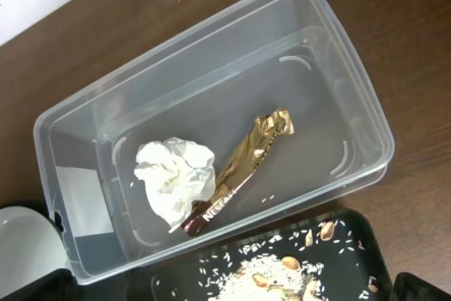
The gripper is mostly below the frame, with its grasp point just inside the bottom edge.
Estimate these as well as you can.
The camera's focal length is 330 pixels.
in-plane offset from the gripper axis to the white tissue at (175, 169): left 6.2 cm, then down 7.8 cm
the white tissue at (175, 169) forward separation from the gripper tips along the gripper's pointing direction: 25.0 cm
